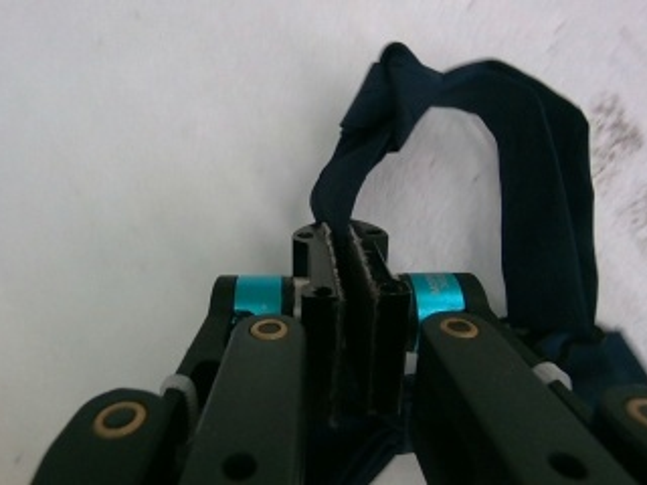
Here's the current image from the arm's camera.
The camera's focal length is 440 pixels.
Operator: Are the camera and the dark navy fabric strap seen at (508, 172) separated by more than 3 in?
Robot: yep
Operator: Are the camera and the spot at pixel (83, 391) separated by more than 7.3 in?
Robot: nope
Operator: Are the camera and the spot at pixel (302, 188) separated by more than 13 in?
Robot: nope
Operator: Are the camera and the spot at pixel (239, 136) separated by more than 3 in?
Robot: yep
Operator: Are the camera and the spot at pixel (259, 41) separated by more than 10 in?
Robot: nope
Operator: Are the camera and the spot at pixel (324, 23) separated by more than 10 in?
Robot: nope
